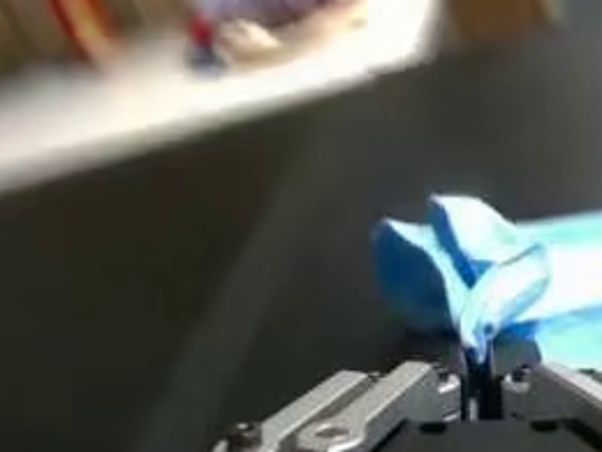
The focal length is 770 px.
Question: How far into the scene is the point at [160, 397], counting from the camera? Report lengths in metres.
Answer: 0.320 m

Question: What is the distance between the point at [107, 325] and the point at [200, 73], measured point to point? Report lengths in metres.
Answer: 0.497 m

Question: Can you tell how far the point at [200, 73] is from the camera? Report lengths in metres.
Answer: 0.843 m

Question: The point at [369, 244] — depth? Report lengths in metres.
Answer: 0.366 m

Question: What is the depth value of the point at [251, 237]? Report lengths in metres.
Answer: 0.421 m

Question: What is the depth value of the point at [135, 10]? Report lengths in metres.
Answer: 1.393 m

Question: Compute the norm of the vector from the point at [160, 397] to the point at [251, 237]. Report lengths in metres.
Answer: 0.122 m

